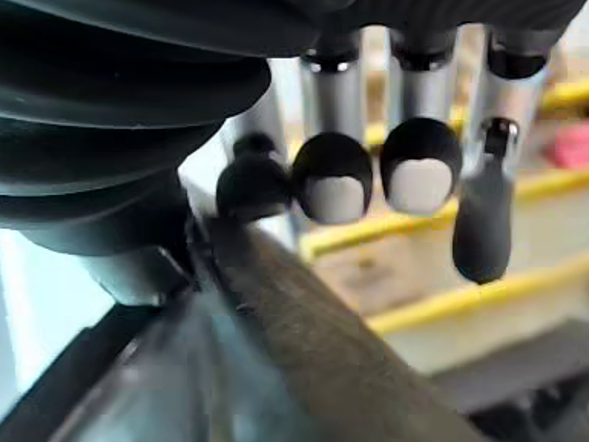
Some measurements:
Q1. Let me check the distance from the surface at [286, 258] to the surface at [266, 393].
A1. Around 3 centimeters.

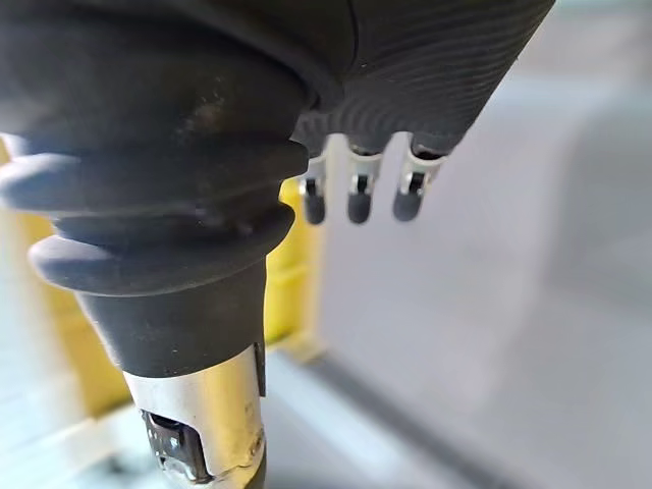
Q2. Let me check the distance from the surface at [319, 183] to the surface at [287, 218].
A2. Around 10 centimeters.

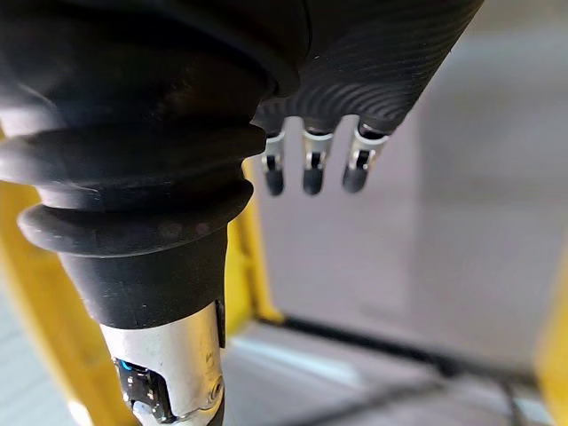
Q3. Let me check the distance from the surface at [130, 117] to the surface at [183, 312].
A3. Around 6 centimeters.

